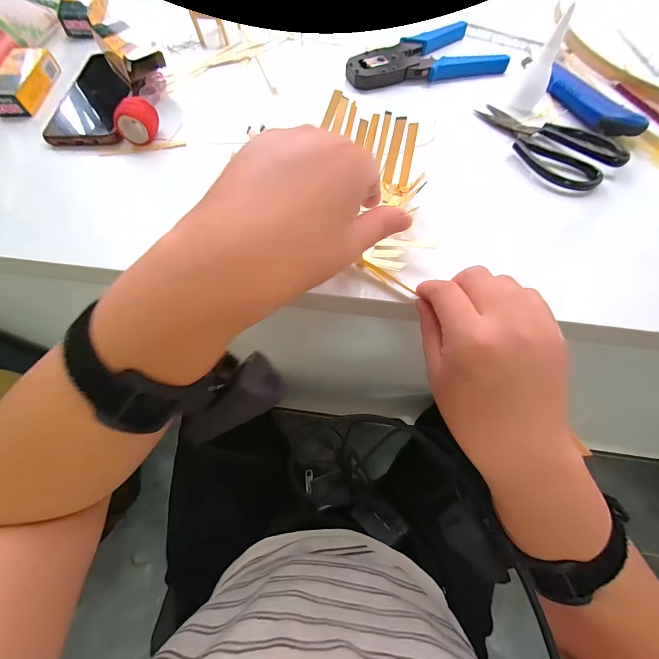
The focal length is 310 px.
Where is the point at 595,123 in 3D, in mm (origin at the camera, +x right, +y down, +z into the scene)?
(278, -216, 320)

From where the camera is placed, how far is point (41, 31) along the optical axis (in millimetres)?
394

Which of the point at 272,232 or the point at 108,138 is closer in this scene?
the point at 272,232

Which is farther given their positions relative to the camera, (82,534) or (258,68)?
(258,68)

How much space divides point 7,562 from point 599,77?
2.228ft

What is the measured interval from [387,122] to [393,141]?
0.77 inches

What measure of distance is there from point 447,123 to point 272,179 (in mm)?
291

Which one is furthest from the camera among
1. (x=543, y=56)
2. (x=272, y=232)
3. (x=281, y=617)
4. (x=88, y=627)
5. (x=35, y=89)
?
(x=88, y=627)

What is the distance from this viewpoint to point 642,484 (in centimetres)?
102.5

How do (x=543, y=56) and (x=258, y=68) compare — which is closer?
(x=543, y=56)

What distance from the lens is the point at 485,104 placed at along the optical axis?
353mm

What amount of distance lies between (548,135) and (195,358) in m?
0.406

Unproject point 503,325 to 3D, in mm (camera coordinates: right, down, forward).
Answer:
(97, -2, 171)

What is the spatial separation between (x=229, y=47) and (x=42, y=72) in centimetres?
21.9

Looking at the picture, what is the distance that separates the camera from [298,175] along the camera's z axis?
0.461ft

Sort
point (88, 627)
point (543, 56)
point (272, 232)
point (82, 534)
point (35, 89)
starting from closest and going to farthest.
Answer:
point (272, 232) → point (82, 534) → point (543, 56) → point (35, 89) → point (88, 627)

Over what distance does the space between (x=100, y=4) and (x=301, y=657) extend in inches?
30.74

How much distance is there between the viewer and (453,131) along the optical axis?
328 mm

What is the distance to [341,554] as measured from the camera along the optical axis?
375 mm

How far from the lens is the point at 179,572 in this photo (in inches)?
17.51

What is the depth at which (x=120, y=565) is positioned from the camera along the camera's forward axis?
0.835 metres

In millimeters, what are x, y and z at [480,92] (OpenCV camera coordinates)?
(179, -281, 363)

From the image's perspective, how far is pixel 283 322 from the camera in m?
0.478
